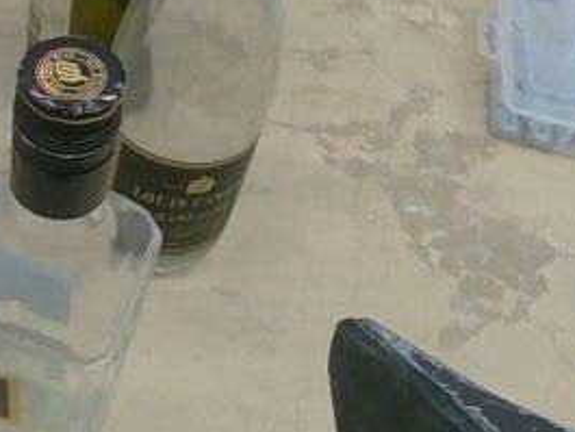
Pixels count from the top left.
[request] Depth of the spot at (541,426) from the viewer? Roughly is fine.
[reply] It's roughly 11 cm from the lens.
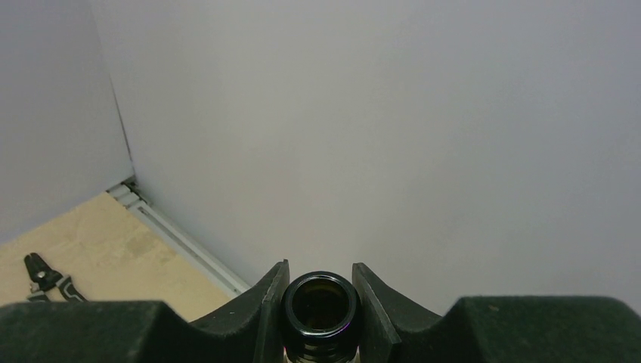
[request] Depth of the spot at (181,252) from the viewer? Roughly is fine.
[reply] It's roughly 60 cm from the lens.
